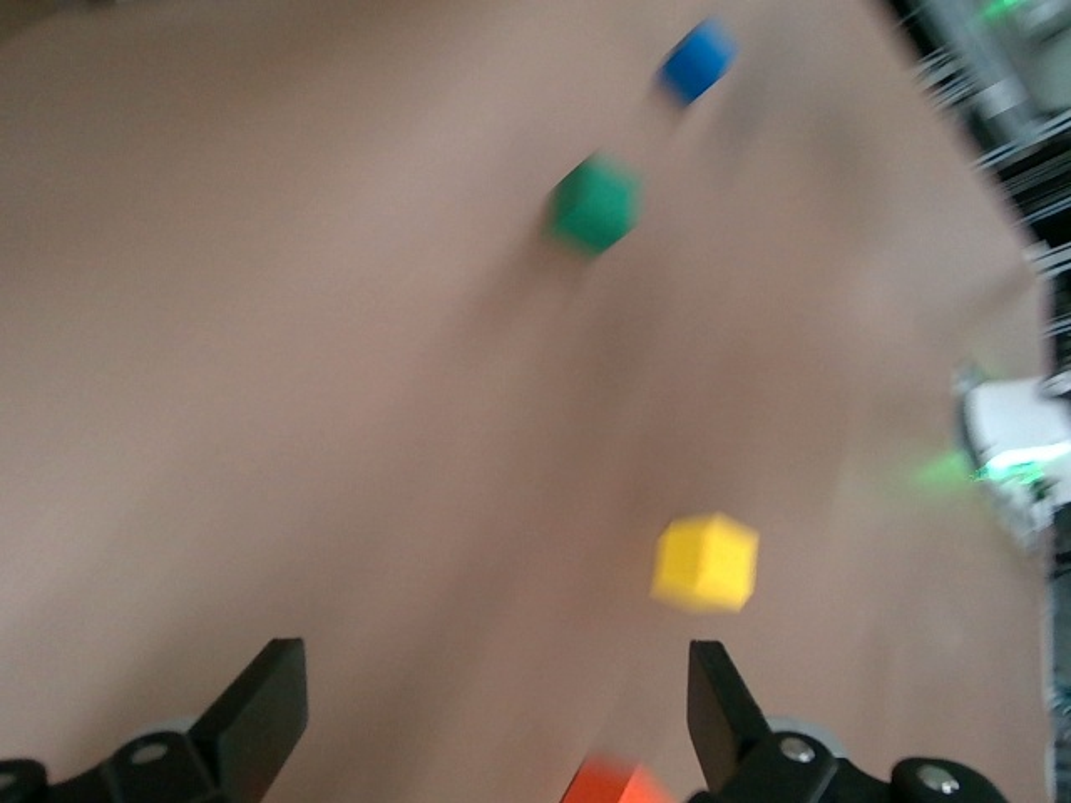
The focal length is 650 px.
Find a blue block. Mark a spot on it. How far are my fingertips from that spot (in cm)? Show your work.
Where the fingertips would meet: at (500, 653), depth ~ 16.4 cm
Blue block: at (695, 59), depth ~ 66.8 cm
Forward = object depth - fingertip depth = 66.8 - 16.4 = 50.4 cm
Right of the fingertips ~ 17.1 cm
Down from the fingertips ~ -42.5 cm
Distance = sqrt(forward**2 + right**2 + down**2) = sqrt(50.4**2 + 17.1**2 + (-42.5)**2) = 68.1 cm
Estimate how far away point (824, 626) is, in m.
0.595
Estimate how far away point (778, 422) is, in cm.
63.9
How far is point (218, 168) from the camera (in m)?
0.378
